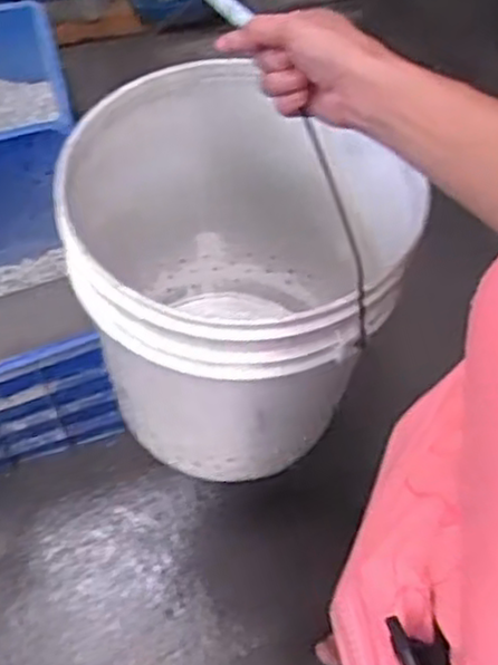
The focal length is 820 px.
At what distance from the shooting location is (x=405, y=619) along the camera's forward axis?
1.366 ft

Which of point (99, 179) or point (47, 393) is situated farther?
point (47, 393)

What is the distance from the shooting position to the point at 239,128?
873mm

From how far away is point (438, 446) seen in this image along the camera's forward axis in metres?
0.471

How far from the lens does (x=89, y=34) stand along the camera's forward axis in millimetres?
1833

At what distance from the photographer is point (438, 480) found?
1.426 feet

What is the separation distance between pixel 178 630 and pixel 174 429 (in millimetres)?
577

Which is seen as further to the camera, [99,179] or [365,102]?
[99,179]

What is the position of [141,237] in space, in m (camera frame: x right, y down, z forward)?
(-0.121, -0.107, 0.909)

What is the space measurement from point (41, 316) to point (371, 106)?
102.7 cm

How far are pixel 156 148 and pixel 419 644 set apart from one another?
22.94 inches

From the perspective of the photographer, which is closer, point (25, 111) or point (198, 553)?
point (198, 553)

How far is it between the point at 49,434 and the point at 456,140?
0.963 m

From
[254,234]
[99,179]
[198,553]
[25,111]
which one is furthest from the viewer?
[25,111]

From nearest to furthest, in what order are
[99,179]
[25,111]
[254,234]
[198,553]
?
1. [99,179]
2. [254,234]
3. [198,553]
4. [25,111]

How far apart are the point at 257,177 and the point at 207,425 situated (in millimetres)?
306

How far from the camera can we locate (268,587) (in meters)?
1.312

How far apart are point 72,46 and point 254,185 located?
1.099 m

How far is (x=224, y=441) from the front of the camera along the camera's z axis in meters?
0.822

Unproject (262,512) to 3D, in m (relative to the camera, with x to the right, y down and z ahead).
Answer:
(0.022, 0.299, 1.364)

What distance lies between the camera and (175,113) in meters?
0.818

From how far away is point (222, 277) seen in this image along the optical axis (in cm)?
103.7

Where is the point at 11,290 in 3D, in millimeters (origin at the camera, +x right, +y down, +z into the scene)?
(-445, -79, 1503)
